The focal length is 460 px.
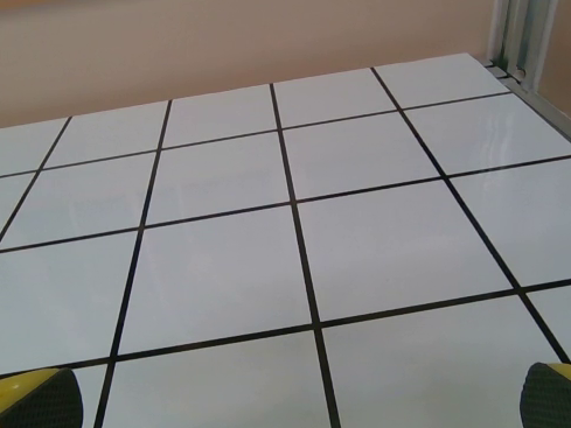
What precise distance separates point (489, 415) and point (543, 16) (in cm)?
38.7

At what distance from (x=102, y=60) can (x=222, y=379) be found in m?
0.359

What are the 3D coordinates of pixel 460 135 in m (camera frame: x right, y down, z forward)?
(0.130, -0.058, 0.341)

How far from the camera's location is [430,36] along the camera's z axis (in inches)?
18.25

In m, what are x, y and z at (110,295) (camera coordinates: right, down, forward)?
(-0.098, 0.046, 0.257)

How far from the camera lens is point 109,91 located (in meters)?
0.464

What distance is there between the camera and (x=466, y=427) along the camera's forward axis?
0.176 metres

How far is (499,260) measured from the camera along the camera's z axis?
0.241 meters

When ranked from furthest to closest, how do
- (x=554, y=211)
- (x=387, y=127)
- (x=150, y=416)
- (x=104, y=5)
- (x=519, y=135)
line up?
(x=104, y=5) > (x=387, y=127) > (x=519, y=135) > (x=554, y=211) > (x=150, y=416)

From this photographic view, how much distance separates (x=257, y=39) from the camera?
0.449 meters

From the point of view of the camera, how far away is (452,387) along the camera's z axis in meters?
0.189

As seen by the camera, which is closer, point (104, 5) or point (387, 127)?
point (387, 127)

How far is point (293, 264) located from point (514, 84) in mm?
317

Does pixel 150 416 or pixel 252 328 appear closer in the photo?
pixel 150 416

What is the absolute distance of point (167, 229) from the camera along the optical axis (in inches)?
11.67

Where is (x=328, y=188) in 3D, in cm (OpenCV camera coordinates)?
(2.9, -1.7, 30.9)

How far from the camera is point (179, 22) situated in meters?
0.433

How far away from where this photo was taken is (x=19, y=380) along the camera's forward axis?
0.274 ft

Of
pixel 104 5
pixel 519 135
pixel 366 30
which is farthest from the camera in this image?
pixel 366 30

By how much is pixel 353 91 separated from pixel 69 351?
31.2 centimetres

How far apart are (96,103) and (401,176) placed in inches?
12.79

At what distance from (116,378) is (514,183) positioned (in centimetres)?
25.5

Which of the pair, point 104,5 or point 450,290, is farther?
point 104,5
